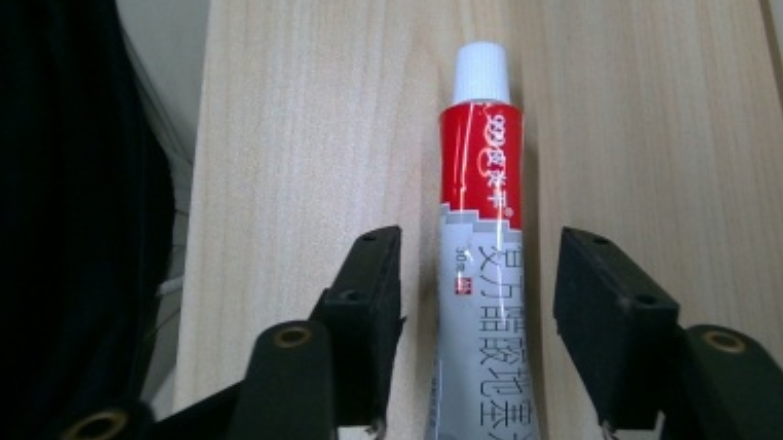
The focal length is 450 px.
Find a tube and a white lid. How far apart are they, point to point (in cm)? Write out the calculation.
Tube: at (481, 432), depth ≈ 9.7 cm
White lid: at (481, 66), depth ≈ 11.1 cm
Gap in the image plane ≈ 8.4 cm
Depth gap = 11.1 − 9.7 = 1.4 cm
Straight-line distance = √(gap in the image plane² + depth gap²) = √(8.4² + 1.4²) = 8.5 cm
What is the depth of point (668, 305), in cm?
6.5
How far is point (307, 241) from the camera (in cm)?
12.6
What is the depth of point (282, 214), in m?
0.128
